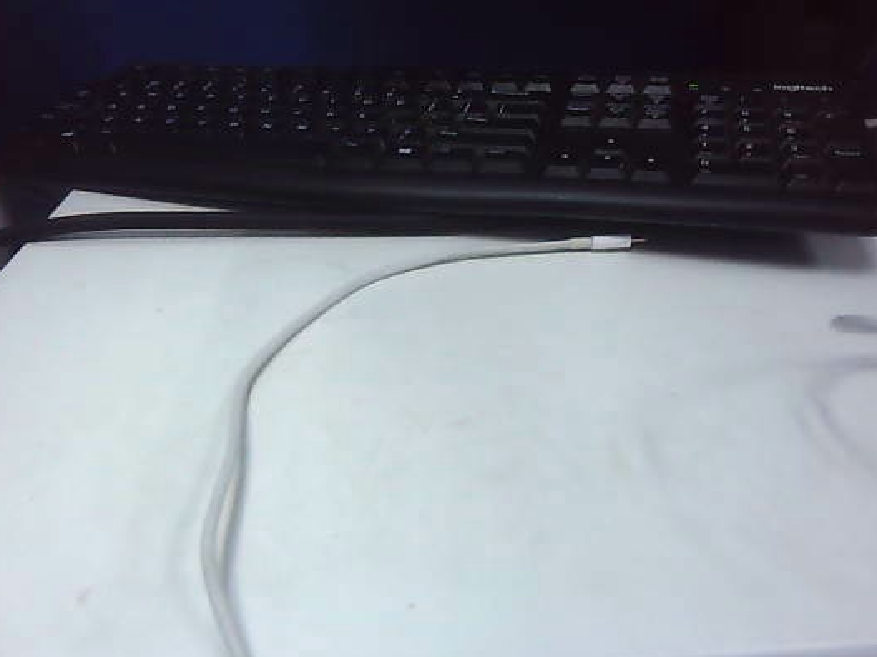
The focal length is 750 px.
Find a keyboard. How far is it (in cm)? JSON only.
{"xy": [746, 153], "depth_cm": 34.2}
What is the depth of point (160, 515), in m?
0.214
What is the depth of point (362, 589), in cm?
19.4
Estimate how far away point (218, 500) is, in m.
0.219
